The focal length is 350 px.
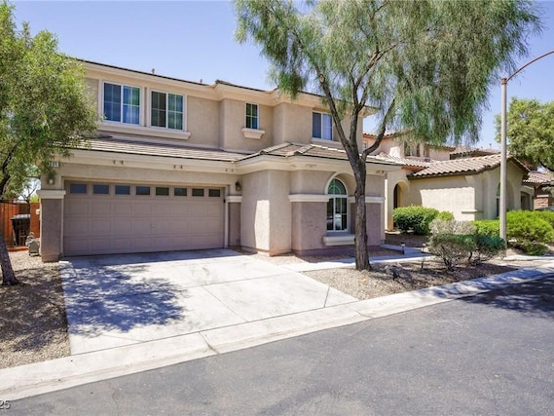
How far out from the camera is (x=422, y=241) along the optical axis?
1780cm

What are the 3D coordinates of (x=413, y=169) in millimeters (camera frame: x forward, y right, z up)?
(21928, 8312, 2383)

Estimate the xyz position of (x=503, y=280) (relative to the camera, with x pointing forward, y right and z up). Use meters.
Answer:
(10.36, 6.49, -2.07)

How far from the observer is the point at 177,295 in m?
7.81

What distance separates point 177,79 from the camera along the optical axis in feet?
45.6

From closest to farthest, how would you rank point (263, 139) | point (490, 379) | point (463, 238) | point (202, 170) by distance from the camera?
point (490, 379), point (463, 238), point (202, 170), point (263, 139)

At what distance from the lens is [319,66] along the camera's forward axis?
9993 mm

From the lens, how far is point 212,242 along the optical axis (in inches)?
554

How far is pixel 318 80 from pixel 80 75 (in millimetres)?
6329

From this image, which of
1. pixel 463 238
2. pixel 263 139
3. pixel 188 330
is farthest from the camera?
pixel 263 139

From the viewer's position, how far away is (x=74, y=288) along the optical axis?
8.01 metres

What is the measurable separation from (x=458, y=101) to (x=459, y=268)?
5.28 meters

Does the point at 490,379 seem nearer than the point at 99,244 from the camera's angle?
Yes

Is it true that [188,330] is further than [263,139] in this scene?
No

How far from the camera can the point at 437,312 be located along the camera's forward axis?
738cm

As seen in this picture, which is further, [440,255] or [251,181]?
[251,181]

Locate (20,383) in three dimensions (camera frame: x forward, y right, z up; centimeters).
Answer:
(421, -311, -213)

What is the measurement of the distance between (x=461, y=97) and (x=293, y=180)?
5.75 metres

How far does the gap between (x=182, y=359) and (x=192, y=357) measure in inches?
6.0

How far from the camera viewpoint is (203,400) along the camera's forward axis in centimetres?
394

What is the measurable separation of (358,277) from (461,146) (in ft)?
15.1

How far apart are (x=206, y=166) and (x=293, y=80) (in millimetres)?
4463

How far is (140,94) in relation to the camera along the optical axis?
44.6ft
